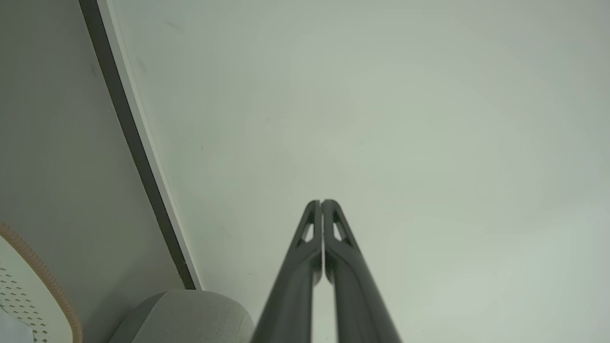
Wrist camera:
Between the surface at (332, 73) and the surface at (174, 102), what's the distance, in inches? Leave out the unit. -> 15.1
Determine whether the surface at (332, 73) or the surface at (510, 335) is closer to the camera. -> surface at (332, 73)
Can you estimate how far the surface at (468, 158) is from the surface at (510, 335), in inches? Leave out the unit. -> 35.2
